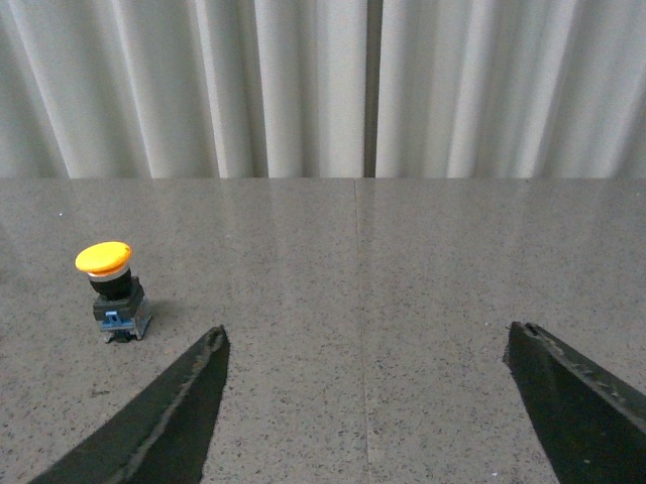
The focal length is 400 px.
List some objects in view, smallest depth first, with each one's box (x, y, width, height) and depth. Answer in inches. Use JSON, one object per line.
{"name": "yellow push button switch", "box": [76, 241, 55, 35], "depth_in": 11.5}
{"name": "white curtain", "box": [0, 0, 646, 177], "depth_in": 24.5}

